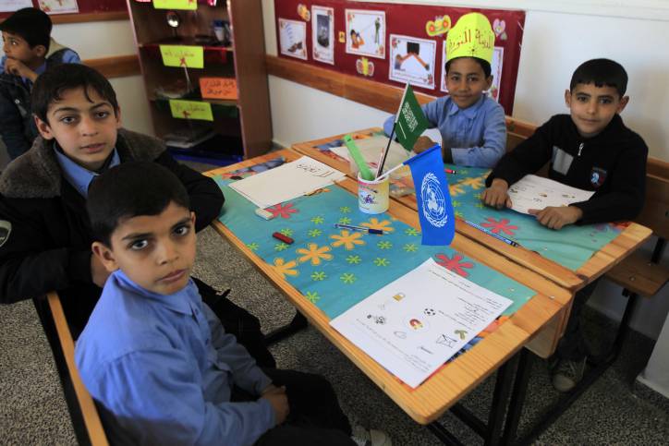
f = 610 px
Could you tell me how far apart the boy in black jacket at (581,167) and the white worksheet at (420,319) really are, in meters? 0.79 meters
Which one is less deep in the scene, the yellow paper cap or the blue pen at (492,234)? the blue pen
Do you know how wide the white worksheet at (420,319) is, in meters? 0.18 meters
